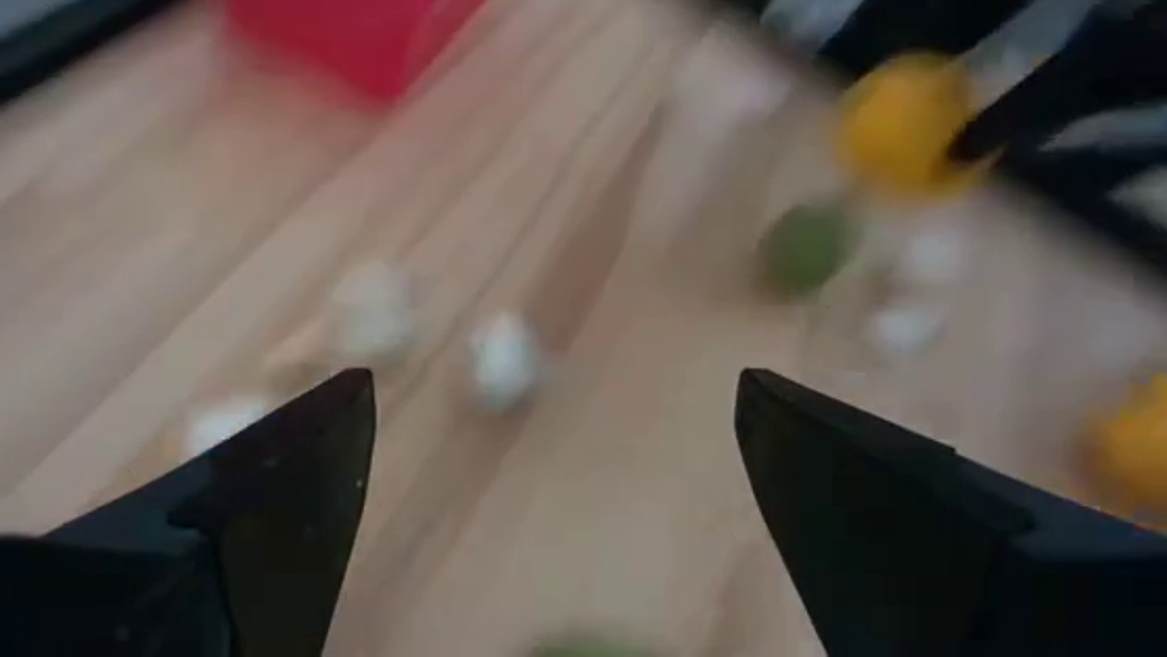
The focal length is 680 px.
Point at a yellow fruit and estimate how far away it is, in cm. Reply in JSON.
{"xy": [908, 105], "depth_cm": 26.4}
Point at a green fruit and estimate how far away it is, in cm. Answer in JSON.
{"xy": [806, 247], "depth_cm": 36.5}
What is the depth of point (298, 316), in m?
0.294
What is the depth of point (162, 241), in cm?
29.4
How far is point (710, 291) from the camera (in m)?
0.371
